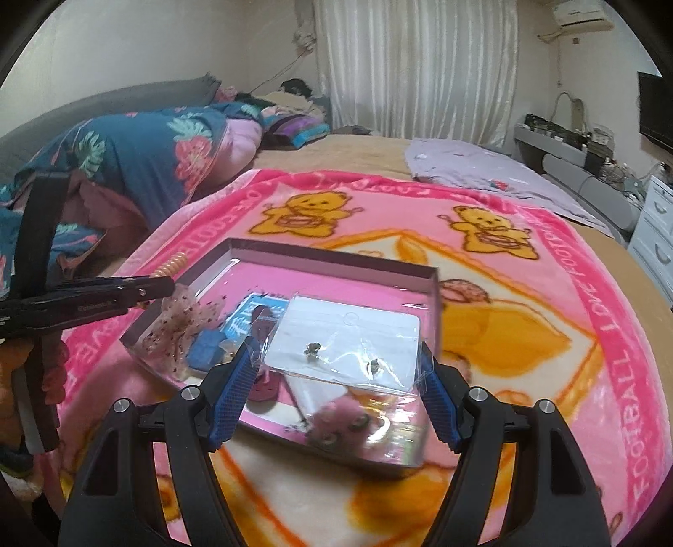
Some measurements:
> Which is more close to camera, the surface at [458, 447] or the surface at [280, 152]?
surface at [458, 447]
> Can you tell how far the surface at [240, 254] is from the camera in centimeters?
37.3
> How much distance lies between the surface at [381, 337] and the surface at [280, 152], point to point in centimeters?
118.9
